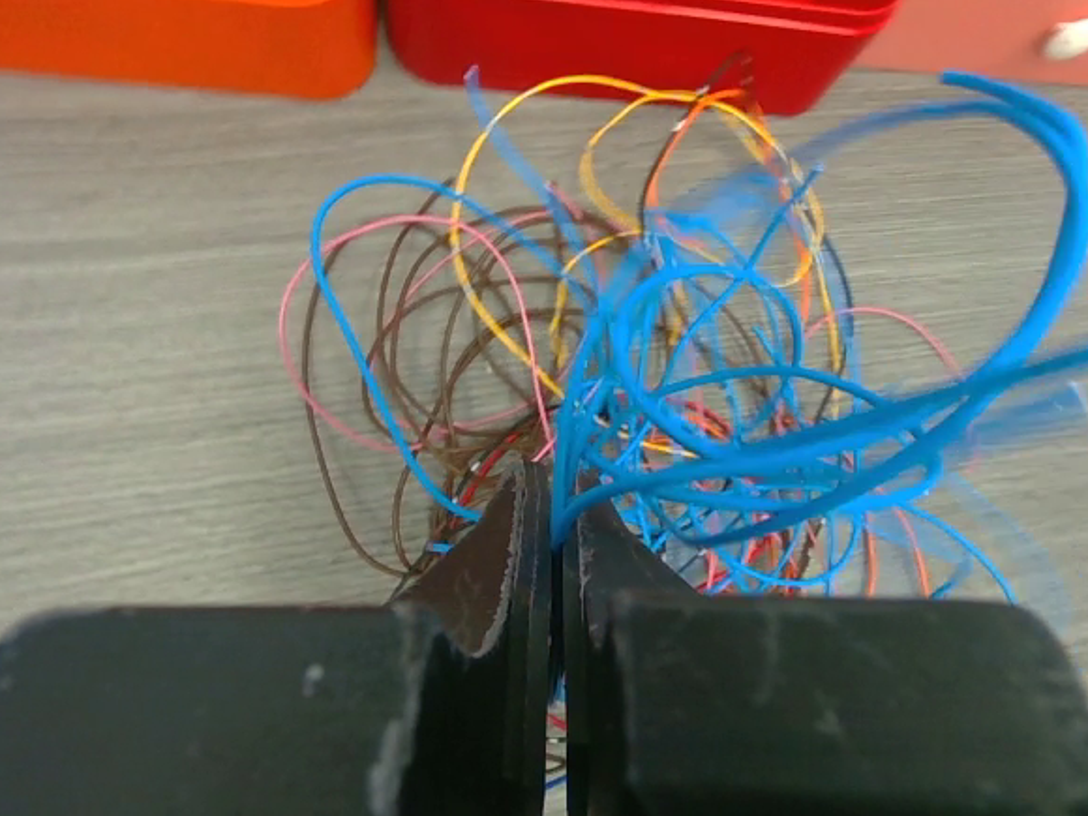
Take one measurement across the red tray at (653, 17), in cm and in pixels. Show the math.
Actual size ~ 17.4 cm
Opposite edges: (389, 30), (876, 30)
Size in the image = 876 - 389 = 487 px
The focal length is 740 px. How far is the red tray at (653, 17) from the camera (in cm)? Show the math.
Depth = focal length * actual size / size in the image = 740 * 17.4 / 487 = 26.4 cm
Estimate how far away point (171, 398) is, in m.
0.239
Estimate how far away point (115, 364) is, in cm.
23.8
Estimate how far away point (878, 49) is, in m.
0.308
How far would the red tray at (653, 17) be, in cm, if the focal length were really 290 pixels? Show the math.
Depth = focal length * actual size / size in the image = 290 * 17.4 / 487 = 10.4 cm
